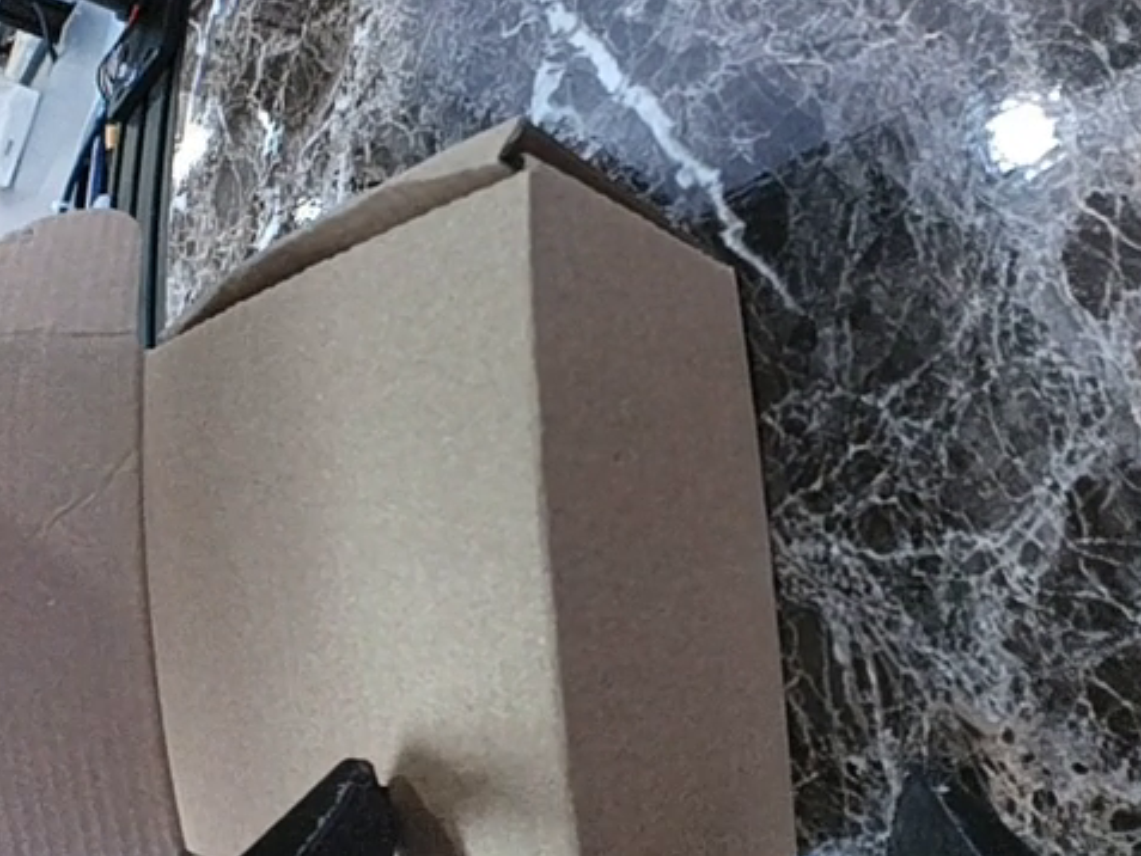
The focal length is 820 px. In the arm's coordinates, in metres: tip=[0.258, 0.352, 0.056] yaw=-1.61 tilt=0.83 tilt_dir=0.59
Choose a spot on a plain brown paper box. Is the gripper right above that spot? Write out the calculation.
Plain brown paper box: pixel (417, 512)
Going straight down, the gripper lands at: (645, 809)
Offset right in the image ≈ -0.023 m
Offset up in the image ≈ 0.038 m
Image right, in the arm's axes = (cos(yaw), sin(yaw)) = (cos(-1.61), sin(-1.61)) = (-0.039, -0.999)
Image up, in the arm's axes = (-sin(yaw), cos(yaw)) = (0.999, -0.039)
Move = offset right × image right + offset up × image up = -0.023 × (-0.039, -0.999) + 0.038 × (0.999, -0.039) = (0.039, 0.021) m
New position = tip + move = (0.258, 0.352) + (0.039, 0.021) = (0.297, 0.373) m
Length of the move = √(0.039² + 0.021²) = 0.044 m
Lined up (within 0.02 m)? 0.044 ≥ 0.02, so no
